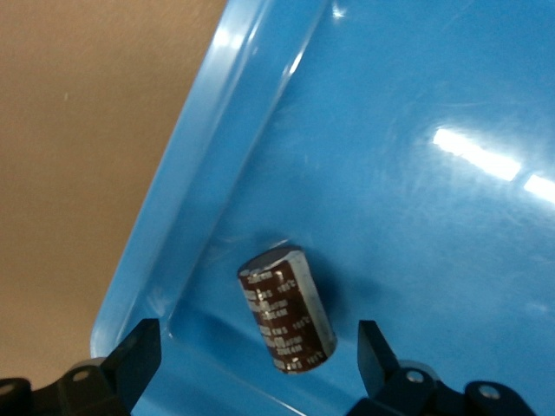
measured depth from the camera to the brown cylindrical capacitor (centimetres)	13.0
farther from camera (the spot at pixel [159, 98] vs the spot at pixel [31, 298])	spot at pixel [31, 298]
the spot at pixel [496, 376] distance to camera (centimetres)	15.4
